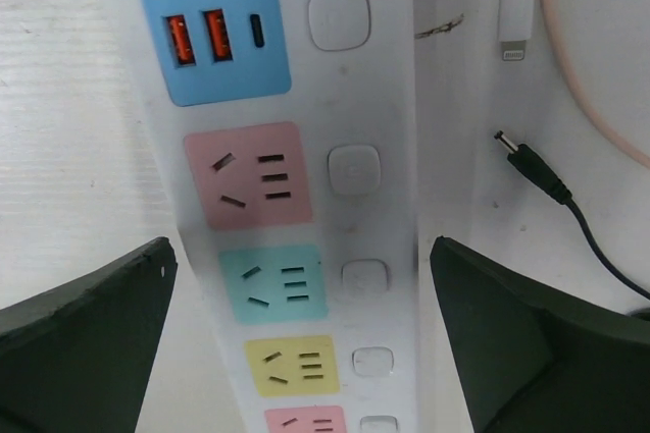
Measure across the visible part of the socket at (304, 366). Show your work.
Physical size ≈ 3.2 cm
Edge pixels: (251, 370), (336, 364)
Apparent size = √((336 − 251)² + (370 − 364)²) = 85 px
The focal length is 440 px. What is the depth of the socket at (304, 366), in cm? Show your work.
Distance from the camera = focal length × physical size ÷ apparent size = 440 × 3.2 ÷ 85 = 16.6 cm
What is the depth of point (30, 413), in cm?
7.1
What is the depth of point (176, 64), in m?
0.11
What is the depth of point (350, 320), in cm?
15.1
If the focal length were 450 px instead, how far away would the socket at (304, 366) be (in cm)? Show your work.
Distance from the camera = focal length × physical size ÷ apparent size = 450 × 3.2 ÷ 85 = 16.9 cm
